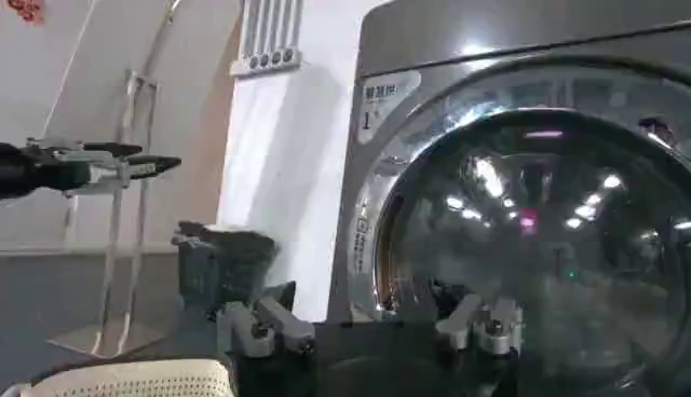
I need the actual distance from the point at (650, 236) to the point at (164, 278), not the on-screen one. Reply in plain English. About 245.1 cm, straight-line.
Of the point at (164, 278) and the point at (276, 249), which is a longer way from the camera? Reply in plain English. The point at (164, 278) is further away.
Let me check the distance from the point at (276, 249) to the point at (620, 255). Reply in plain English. approx 158.2 cm
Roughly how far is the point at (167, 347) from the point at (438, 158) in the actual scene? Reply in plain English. Approximately 126.1 cm.
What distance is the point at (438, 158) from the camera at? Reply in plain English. Estimated at 56.7 cm.
